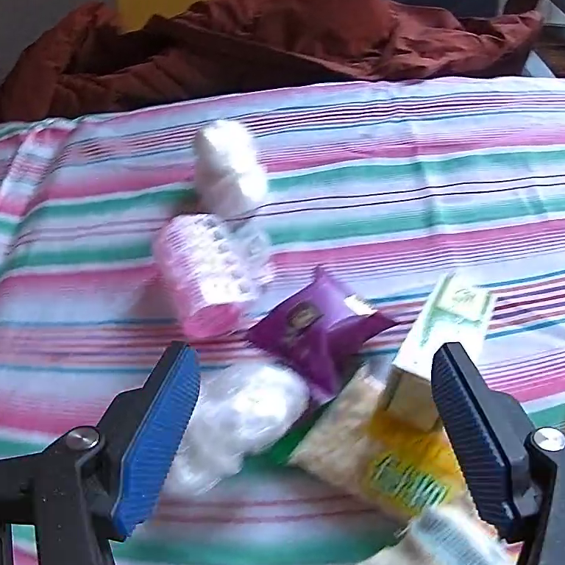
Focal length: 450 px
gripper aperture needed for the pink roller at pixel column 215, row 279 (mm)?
It's about 44 millimetres across.
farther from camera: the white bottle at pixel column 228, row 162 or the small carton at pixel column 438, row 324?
That's the white bottle.
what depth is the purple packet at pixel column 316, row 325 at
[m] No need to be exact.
0.21 metres from the camera.
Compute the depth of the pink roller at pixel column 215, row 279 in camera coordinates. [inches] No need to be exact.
It's roughly 9 inches from the lens.
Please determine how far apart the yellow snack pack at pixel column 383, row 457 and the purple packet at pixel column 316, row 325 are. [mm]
It comes to 68 millimetres.
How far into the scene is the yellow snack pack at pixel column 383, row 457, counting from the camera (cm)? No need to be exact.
Estimated at 17 centimetres.
